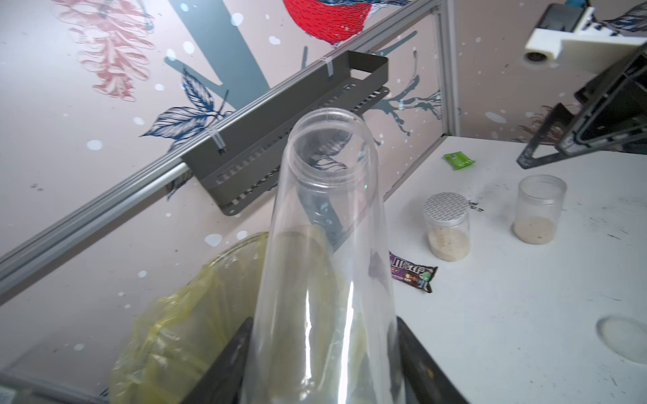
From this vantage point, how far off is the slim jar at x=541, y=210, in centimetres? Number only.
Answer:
41.0
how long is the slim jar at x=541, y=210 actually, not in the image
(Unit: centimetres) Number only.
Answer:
13.4
